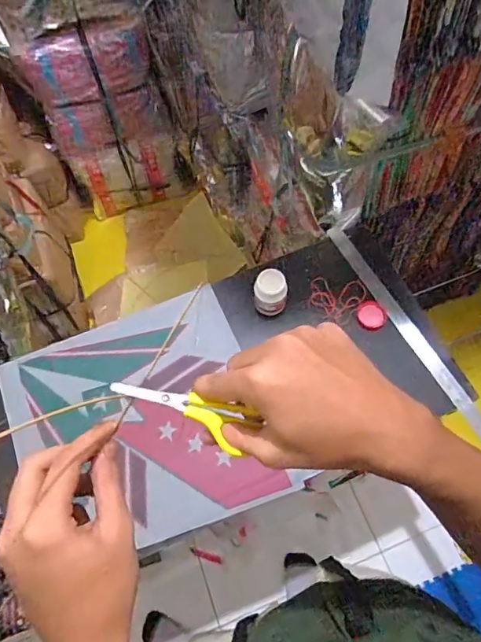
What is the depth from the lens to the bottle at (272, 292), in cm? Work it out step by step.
Edges: (270, 268), (270, 317)
Physical size across the view: about 9.0 cm
Size in the image = 317 - 268 = 49 px
Focal length: about 470 px
Depth = focal length * physical size / size in the image = 470 * 9.0 / 49 = 86.3 cm
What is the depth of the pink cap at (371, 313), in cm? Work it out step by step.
Edges: (356, 315), (386, 315)
Physical size across the view: about 5.6 cm
Size in the image = 386 - 356 = 30 px
Depth = focal length * physical size / size in the image = 470 * 5.6 / 30 = 87.7 cm
